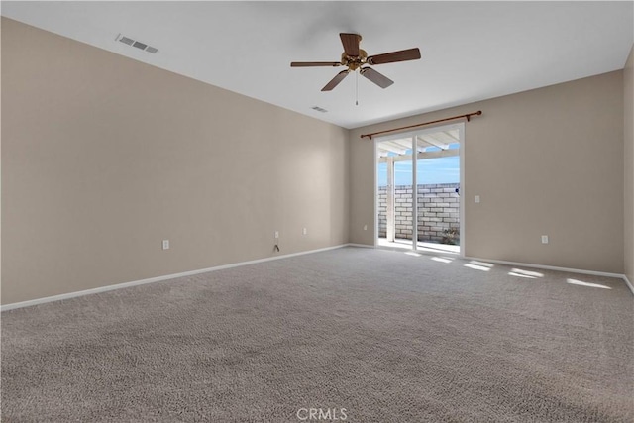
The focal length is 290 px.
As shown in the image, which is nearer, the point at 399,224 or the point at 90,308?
the point at 90,308

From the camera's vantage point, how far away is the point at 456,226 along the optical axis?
5.33 metres

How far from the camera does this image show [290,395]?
146cm

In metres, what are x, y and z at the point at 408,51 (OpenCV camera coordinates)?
(0.84, -1.47, 2.64)

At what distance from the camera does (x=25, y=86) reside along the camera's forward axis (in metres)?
2.78

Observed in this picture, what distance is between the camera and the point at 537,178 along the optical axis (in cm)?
437

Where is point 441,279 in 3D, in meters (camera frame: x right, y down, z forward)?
(1.60, 0.88, 3.71)

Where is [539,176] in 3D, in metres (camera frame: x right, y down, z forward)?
(3.35, -0.52, 4.35)

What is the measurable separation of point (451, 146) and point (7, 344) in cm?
612

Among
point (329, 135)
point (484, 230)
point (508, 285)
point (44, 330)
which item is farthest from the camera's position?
point (329, 135)

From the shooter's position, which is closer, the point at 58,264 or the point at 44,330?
the point at 44,330

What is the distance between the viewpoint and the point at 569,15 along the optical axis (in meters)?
2.67

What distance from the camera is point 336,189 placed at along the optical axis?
6.52m

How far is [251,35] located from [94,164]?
2.21 meters

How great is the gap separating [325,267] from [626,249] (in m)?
3.87

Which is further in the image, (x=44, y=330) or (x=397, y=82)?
(x=397, y=82)

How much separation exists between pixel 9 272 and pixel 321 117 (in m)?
5.06

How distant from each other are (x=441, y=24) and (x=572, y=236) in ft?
11.5

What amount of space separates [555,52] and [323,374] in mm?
4228

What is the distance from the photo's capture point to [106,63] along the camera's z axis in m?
3.28

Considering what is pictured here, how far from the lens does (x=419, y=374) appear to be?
1.64 metres

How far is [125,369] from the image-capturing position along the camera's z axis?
1.72 m

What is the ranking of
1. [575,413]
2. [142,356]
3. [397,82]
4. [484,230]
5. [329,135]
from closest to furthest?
[575,413]
[142,356]
[397,82]
[484,230]
[329,135]
